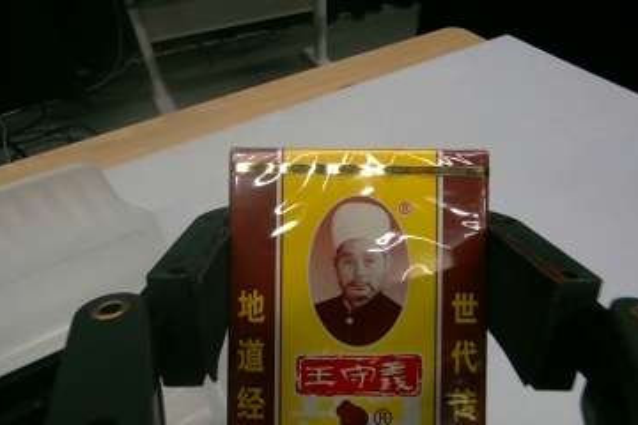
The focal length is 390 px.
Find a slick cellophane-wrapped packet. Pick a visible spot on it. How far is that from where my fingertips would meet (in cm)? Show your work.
Where the fingertips would meet: pixel (348, 238), depth ~ 11.4 cm
Slick cellophane-wrapped packet: pixel (358, 224), depth ~ 8.8 cm
Ahead = object depth - fingertip depth = 8.8 - 11.4 = -2.6 cm
Right of the fingertips ~ 0.0 cm
Down from the fingertips ~ -0.5 cm
Total distance = sqrt(ahead**2 + right**2 + down**2) = sqrt((-2.6)**2 + 0.0**2 + (-0.5)**2) = 2.6 cm
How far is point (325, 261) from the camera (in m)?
0.09
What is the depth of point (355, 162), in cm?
8.8
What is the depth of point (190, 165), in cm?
35.8
